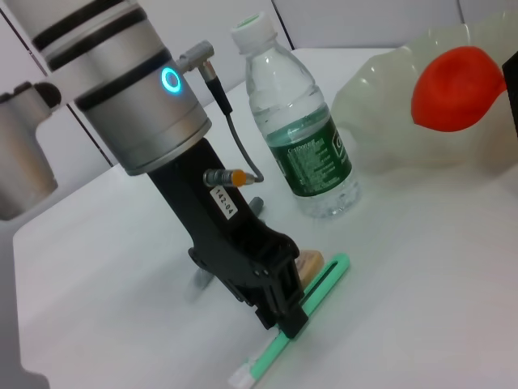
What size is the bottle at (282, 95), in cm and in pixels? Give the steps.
True size ≈ 17.9 cm
Edges: (245, 20), (340, 212)
Apparent size = √((340 − 245)² + (212 − 20)²) = 214 px
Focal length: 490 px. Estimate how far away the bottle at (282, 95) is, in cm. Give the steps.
Depth = focal length × true size / apparent size = 490 × 17.9 / 214 = 41.0 cm
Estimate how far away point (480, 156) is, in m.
0.413
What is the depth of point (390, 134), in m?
0.491
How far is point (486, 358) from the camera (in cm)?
26.8
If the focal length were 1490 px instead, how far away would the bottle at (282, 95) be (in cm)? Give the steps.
Depth = focal length × true size / apparent size = 1490 × 17.9 / 214 = 124.6 cm
